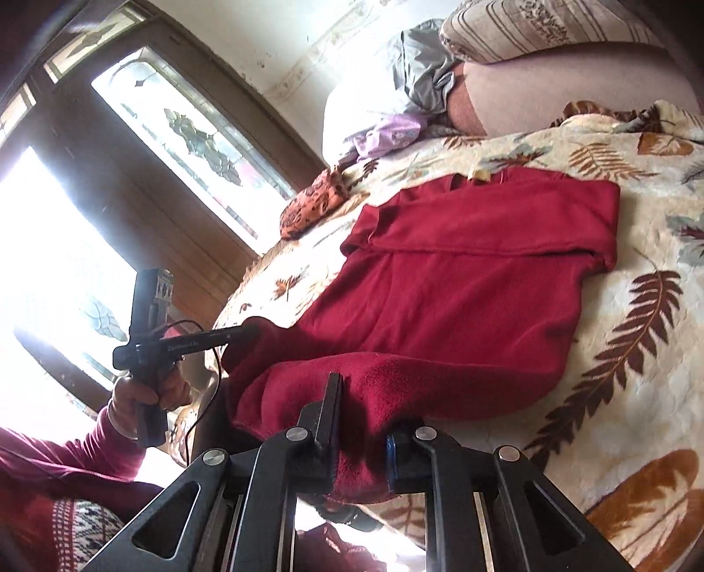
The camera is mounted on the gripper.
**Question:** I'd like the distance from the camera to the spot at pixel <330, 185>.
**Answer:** About 27.9 in from the camera.

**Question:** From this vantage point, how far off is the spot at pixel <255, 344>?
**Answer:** Its depth is about 11.7 in.

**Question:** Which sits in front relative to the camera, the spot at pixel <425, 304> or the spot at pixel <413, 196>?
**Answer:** The spot at pixel <425, 304>, by the look of it.

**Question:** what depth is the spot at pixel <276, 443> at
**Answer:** I'd estimate 2.9 in.

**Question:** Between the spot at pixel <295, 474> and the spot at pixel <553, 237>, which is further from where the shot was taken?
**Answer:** The spot at pixel <553, 237> sits farther back.

